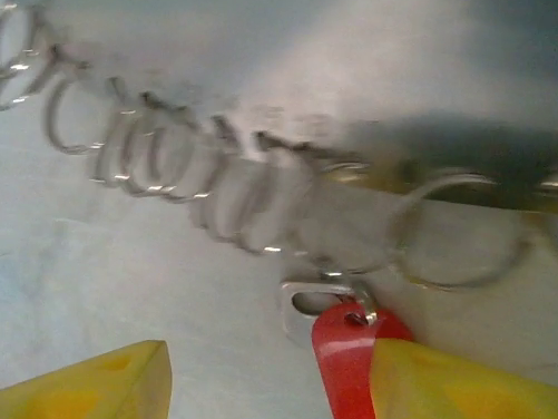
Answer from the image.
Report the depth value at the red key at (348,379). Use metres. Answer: Roughly 0.099 meters
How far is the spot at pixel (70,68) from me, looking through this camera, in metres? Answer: Roughly 0.107 meters
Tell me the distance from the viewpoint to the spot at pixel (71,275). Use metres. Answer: Roughly 0.148 meters
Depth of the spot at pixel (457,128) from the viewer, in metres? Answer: Roughly 0.071 meters
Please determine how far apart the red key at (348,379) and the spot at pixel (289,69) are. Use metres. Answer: Roughly 0.068 meters
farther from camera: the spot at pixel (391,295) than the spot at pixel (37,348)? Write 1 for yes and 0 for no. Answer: 0
